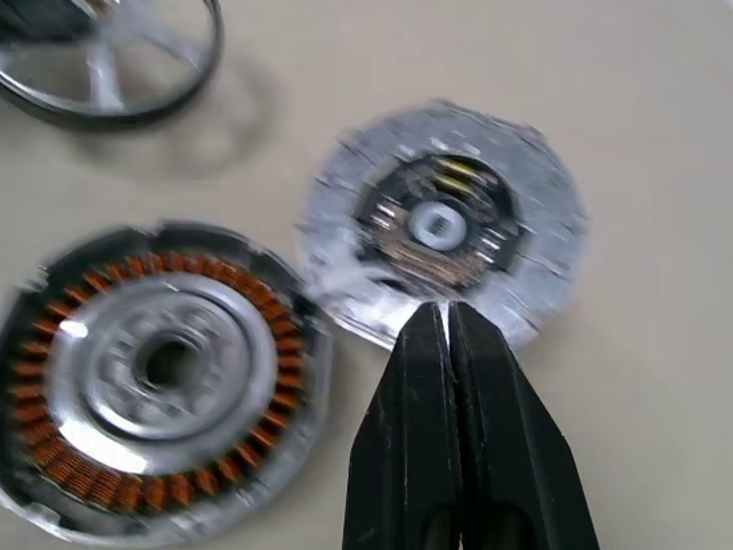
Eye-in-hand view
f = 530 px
From this photo, how wide is the lid?
a: 8.9 cm
b: 3.0 cm
c: 5.2 cm
Answer: a: 8.9 cm
what is distance of the lid to the camera
a: 7.8 cm
b: 16.8 cm
Answer: b: 16.8 cm
